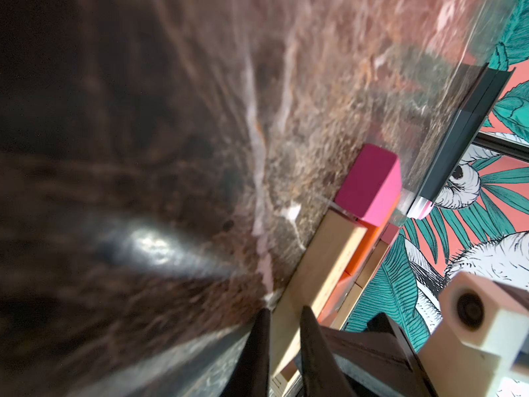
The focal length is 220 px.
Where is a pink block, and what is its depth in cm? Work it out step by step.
Location: (367, 196)
Opposite edges: (357, 216), (391, 152)
Size in pixels = √((391 - 357)² + (216 - 152)²) = 72 px
True size ≈ 2.8 cm
Distance from the camera = focal length · true size / size in pixels = 220 · 2.8 / 72 = 8.6 cm
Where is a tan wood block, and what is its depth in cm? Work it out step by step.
Location: (380, 251)
Opposite edges: (360, 287), (385, 242)
Size in pixels = √((385 - 360)² + (287 - 242)²) = 51 px
True size ≈ 7.6 cm
Distance from the camera = focal length · true size / size in pixels = 220 · 7.6 / 51 = 32.8 cm
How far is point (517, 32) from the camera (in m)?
0.39
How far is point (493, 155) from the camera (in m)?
0.71
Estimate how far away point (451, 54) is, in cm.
14.8
